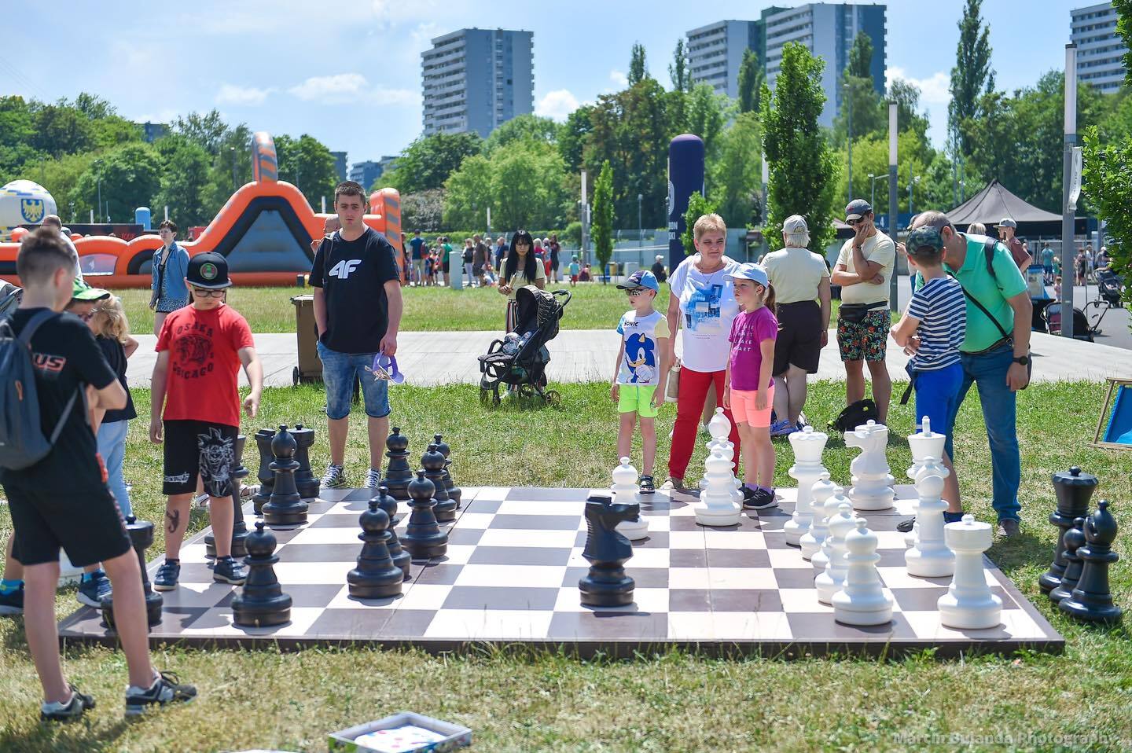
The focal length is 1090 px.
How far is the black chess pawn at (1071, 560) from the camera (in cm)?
500.0
